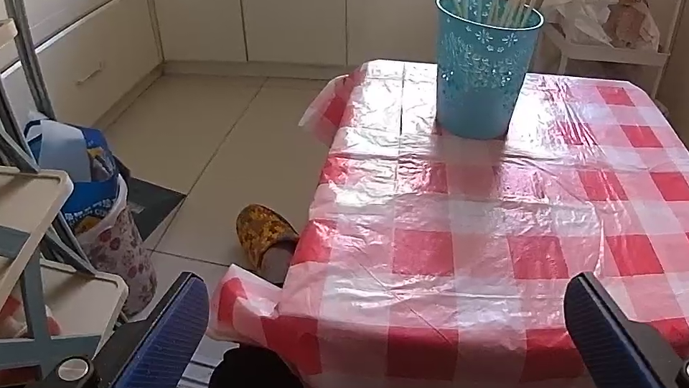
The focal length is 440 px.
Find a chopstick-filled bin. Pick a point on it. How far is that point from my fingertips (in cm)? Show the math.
Where the fingertips would meet: at (383, 267), depth ≈ 13.1 cm
Chopstick-filled bin: at (486, 74), depth ≈ 49.4 cm
Forward = object depth − fingertip depth = 49.4 − 13.1 = 36.3 cm
Right of the fingertips ≈ 11.8 cm
Down from the fingertips ≈ -12.3 cm
Total distance = √(forward² + right² + down²) = √(36.3² + 11.8² + (-12.3)²) = 40.1 cm
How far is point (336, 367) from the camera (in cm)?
33.5
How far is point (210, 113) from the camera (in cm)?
138.4
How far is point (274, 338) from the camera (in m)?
0.35
